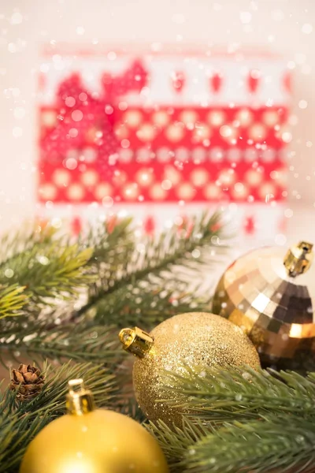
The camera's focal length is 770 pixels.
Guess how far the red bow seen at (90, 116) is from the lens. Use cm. 81.8
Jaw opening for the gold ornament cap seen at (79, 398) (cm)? 1.1
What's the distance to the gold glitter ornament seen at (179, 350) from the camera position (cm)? 35.6
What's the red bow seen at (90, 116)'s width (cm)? 8.7
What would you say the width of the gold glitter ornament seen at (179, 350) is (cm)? 5.5
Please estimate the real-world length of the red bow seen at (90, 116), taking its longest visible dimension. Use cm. 14.4
